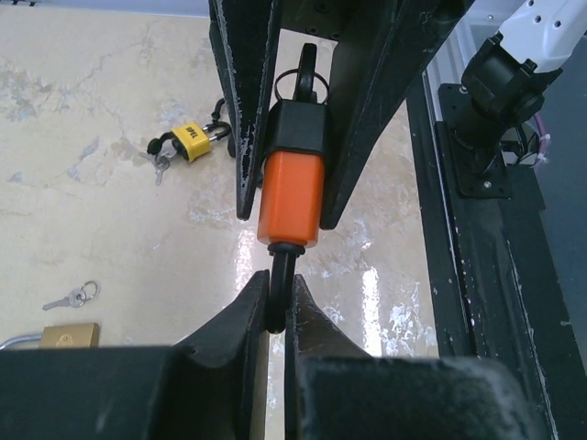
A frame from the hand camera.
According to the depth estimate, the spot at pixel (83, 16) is 59 cm from the camera.
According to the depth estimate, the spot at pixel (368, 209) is 46 cm from the camera.
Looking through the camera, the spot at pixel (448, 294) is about 42 cm away.
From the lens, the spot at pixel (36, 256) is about 41 cm away.
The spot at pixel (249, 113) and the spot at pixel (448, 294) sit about 38 cm from each other.
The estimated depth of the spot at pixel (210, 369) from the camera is 5 cm.
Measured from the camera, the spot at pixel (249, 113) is 10 cm away.
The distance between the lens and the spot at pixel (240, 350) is 7 cm.
